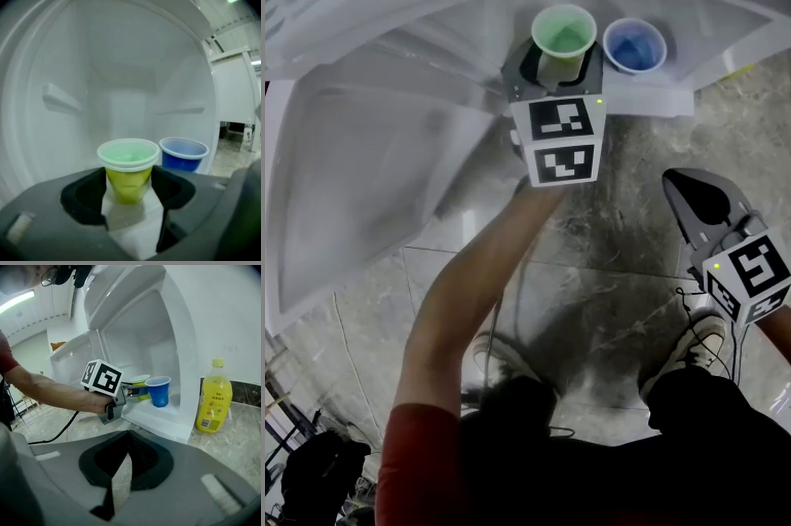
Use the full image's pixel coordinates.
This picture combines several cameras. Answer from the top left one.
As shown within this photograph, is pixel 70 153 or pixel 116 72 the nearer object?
pixel 70 153

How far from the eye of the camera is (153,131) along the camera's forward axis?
23.6 centimetres

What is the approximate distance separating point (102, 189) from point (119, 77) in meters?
0.238

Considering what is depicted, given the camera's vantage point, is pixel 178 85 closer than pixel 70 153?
No

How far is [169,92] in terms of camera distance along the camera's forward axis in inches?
7.13

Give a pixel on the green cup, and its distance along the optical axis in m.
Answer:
[128,168], 0.066 m

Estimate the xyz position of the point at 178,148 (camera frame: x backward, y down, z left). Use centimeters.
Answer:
(-13.3, 3.4, -9.1)

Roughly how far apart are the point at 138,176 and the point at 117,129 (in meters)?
0.141

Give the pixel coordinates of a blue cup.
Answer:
[183, 155]

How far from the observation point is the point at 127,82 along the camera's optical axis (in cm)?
19.1

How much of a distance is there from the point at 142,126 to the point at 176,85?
0.460 ft

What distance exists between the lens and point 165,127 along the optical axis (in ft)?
0.680

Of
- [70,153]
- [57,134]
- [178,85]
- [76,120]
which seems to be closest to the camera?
[57,134]

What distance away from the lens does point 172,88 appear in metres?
0.169

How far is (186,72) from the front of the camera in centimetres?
12.9

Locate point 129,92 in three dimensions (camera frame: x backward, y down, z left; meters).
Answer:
(-0.197, -0.105, 0.001)

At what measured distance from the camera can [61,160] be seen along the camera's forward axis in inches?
2.57

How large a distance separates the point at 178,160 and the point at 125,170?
72 millimetres

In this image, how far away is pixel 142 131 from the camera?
0.223 meters
